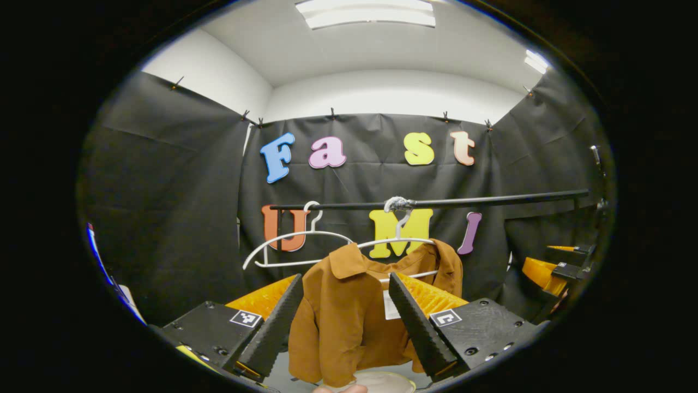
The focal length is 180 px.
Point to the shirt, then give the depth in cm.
(349, 316), 26.4 centimetres

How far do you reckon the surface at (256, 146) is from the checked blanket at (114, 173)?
No checked blanket in this image.

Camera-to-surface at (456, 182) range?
Approx. 84.8 centimetres.

